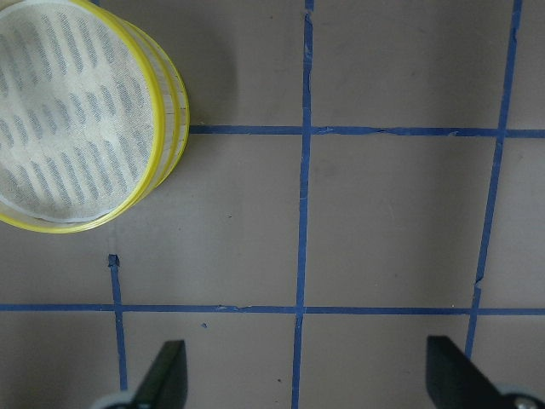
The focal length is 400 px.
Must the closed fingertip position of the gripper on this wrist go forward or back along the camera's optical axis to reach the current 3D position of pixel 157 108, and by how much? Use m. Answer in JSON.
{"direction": "forward", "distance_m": 0.193}

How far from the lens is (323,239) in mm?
508

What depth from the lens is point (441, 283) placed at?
1.717ft

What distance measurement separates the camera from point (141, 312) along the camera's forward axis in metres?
0.530

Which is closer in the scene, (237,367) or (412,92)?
(412,92)

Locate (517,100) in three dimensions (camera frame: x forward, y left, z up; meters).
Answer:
(0.467, -0.289, 0.125)

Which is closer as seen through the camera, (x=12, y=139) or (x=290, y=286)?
(x=12, y=139)

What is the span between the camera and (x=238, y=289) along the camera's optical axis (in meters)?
0.523

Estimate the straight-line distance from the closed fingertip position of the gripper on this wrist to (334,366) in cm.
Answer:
43.1

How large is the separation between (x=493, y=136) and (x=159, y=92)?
1.273ft

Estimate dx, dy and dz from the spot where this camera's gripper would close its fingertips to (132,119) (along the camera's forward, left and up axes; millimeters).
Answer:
(221, 148, 141)

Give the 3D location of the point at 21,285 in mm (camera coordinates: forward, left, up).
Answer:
(519, 332, -105)

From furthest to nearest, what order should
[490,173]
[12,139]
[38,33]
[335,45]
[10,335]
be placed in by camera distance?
[10,335] > [490,173] > [335,45] > [12,139] > [38,33]

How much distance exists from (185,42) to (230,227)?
0.226 metres

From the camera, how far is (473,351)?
0.547 meters

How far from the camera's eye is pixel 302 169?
19.13 inches

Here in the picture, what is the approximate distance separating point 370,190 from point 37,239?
1.406ft

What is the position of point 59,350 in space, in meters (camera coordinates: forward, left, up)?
(0.541, 0.295, -0.199)

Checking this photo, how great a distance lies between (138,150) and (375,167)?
0.903ft

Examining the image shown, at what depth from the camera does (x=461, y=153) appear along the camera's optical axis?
1.577 ft

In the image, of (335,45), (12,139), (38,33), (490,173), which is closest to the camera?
(38,33)

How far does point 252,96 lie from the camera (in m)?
0.466

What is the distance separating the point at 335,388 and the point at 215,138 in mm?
384

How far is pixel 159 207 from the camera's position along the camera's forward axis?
0.497 m

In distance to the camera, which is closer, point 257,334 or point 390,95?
point 390,95

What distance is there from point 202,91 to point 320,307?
1.031 feet

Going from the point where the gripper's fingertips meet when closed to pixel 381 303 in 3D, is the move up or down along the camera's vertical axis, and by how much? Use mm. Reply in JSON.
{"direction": "down", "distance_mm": 73}
